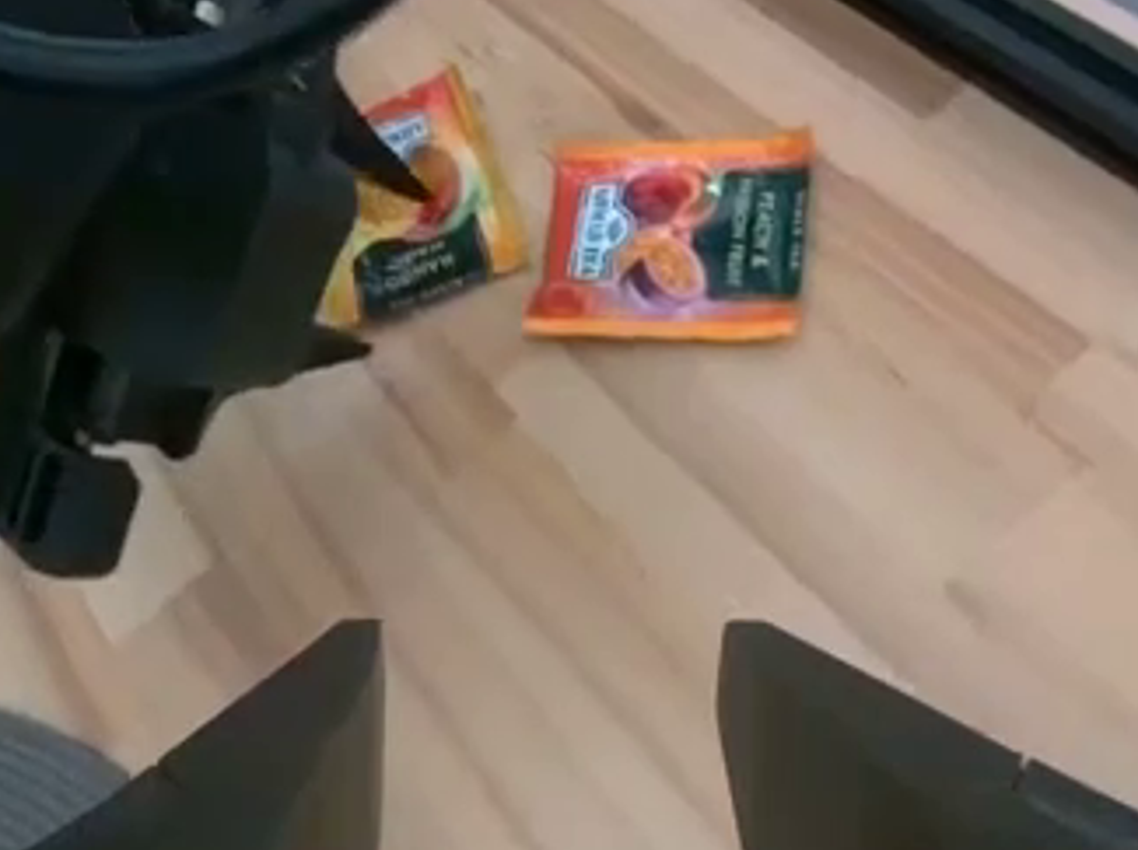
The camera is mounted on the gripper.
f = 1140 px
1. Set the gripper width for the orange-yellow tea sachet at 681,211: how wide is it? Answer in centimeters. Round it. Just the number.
7
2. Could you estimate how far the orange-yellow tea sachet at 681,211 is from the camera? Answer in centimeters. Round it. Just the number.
32
